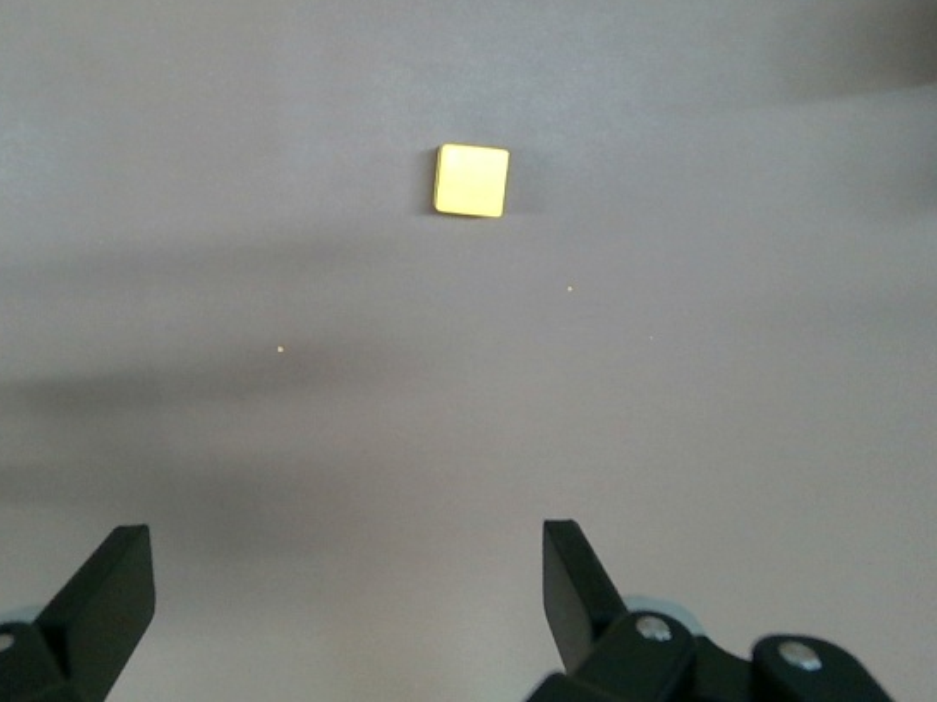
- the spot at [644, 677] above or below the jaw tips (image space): below
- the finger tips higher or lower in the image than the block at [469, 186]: lower
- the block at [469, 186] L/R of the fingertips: right
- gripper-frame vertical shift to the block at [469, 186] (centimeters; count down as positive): -10.0
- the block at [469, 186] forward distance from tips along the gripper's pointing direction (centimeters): 33.9
